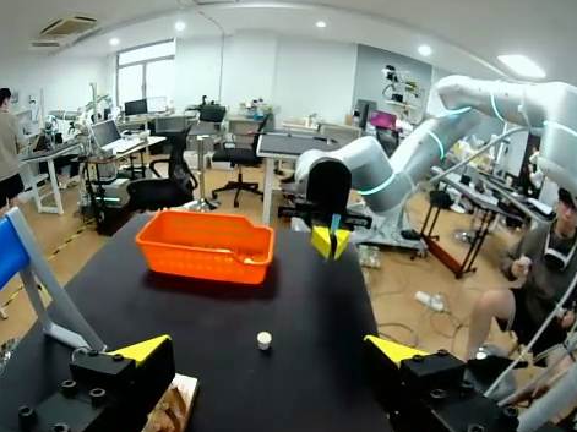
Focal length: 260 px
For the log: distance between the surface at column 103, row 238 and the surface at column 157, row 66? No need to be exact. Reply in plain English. Looks like 4.7 m.
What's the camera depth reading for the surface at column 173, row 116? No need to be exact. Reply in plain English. Approximately 4.5 m.
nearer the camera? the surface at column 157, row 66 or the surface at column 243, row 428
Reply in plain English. Looks like the surface at column 243, row 428.
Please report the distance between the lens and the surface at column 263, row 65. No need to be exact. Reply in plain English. 4.4 m, roughly.
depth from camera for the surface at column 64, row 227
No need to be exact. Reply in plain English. The surface at column 64, row 227 sits about 1.9 m away.
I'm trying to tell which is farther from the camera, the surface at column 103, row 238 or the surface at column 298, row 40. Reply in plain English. The surface at column 298, row 40 is further.
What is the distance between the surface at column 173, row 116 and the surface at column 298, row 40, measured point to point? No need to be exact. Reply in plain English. About 2.8 m, straight-line.
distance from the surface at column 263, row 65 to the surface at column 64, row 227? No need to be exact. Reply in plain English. Just about 4.3 m.
